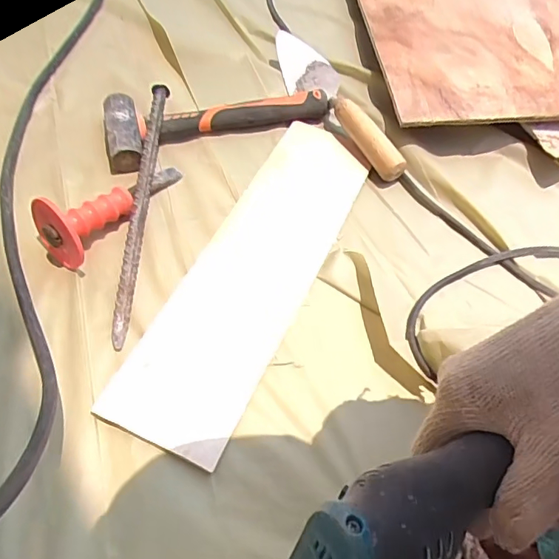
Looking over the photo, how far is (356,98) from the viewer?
0.648 metres

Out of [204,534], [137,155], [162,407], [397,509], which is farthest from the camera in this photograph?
[137,155]

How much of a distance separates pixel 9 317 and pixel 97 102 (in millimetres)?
294

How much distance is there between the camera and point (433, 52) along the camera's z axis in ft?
2.183

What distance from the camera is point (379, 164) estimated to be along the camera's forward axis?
0.602 m

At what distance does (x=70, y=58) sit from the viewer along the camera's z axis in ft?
2.109

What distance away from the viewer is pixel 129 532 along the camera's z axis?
1.311 feet

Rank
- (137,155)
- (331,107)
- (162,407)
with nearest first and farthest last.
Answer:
1. (162,407)
2. (137,155)
3. (331,107)

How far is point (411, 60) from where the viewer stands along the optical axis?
648 mm

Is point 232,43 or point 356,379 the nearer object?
point 356,379

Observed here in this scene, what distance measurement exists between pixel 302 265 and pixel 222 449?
21.9 cm

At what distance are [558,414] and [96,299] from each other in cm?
41.3

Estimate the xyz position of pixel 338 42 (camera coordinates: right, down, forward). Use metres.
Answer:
(0.086, -0.349, 0.741)

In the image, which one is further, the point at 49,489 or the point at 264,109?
the point at 264,109

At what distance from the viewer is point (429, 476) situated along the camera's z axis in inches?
10.27

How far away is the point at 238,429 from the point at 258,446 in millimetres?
23

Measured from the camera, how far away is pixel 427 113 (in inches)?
23.76

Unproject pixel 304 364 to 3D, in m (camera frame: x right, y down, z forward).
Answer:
(0.024, 0.083, 0.487)

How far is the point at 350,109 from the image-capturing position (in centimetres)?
61.3

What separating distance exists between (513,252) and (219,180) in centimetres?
34.2

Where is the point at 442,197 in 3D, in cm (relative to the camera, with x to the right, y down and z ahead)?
(19.4, -9.7, 59.8)

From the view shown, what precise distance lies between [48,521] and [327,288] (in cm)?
32.6

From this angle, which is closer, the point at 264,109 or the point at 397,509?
the point at 397,509
